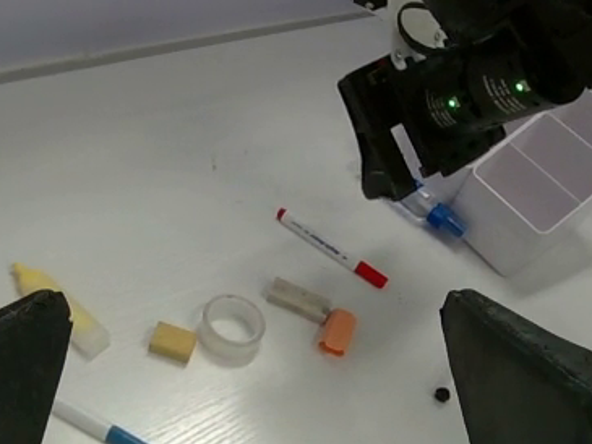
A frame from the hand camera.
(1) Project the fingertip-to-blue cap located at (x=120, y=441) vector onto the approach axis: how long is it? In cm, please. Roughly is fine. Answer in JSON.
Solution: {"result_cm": 8}
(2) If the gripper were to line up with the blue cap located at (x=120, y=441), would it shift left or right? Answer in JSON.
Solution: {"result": "left"}
